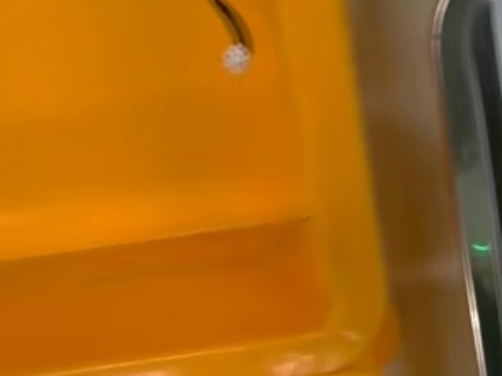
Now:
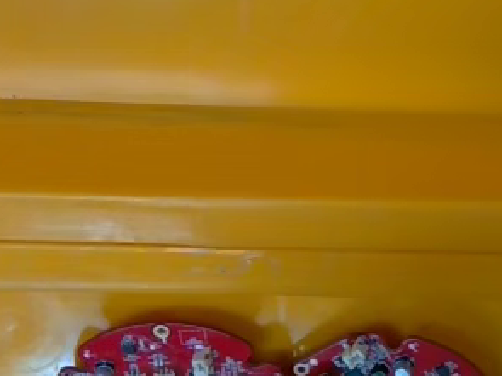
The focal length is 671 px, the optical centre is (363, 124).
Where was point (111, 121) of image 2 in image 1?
out of view
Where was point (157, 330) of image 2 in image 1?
out of view
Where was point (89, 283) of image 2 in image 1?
out of view
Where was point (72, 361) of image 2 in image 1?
out of view
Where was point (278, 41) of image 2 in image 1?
out of view
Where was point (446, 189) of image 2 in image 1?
[33, 357]
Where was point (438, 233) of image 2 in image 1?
out of view
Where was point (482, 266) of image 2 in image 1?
out of view
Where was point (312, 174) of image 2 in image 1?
out of view
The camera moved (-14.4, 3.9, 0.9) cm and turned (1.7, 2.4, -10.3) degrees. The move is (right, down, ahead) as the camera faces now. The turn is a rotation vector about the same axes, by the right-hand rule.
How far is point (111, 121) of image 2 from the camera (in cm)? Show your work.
In image 1: out of view, so can't triangulate
Depth by eye ~ 22.1 cm
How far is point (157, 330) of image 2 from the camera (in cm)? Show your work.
In image 1: out of view, so can't triangulate
Depth by eye ~ 24.8 cm
